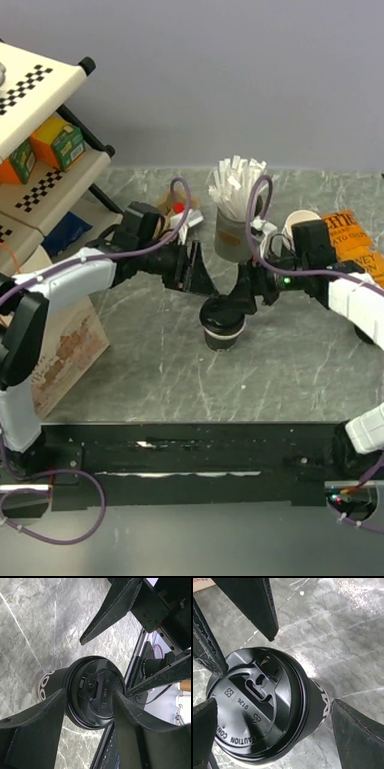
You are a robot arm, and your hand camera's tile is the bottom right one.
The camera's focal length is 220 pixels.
The left/right displacement of the takeout coffee seen at (261, 706) relative to the tool tip is 1.0 cm to the left.
Seen from the camera, the takeout coffee seen at (261, 706) lies at a depth of 15.9 cm.
